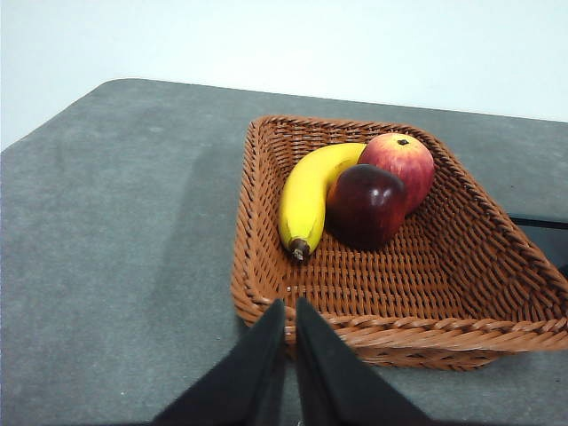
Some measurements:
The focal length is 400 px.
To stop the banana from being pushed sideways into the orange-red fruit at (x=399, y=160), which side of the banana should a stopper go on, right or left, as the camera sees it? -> Right
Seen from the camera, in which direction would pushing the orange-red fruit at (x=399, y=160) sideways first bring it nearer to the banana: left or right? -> Left
